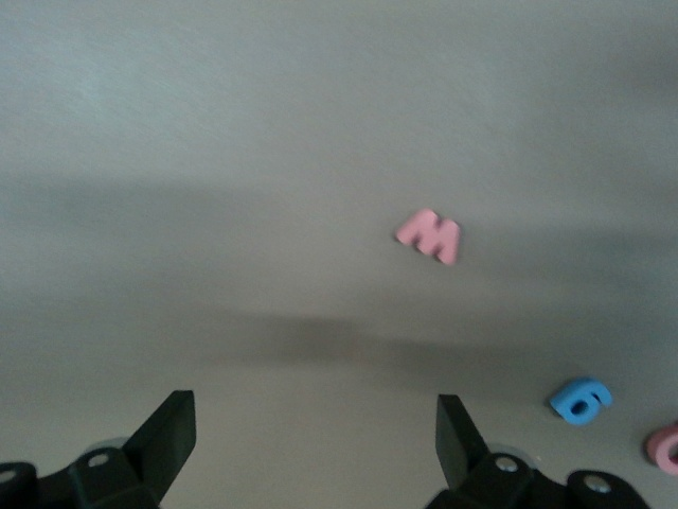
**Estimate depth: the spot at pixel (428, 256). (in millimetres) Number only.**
244

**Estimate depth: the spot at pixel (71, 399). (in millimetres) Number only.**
272

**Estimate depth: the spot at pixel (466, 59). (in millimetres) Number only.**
220

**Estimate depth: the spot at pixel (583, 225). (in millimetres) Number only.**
239

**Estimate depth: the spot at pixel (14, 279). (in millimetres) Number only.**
253

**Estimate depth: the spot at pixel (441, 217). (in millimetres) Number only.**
239

